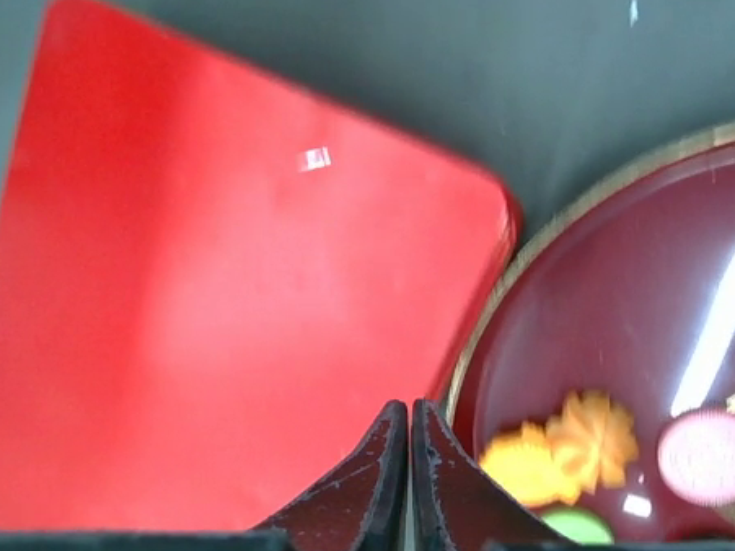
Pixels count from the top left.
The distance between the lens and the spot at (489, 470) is 11.5in.
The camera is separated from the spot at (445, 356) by 9.2in.
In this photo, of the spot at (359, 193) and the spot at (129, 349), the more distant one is the spot at (129, 349).
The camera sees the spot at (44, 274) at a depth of 11.2in.
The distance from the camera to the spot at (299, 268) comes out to 9.7in.
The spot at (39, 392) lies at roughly 11.5in from the camera.
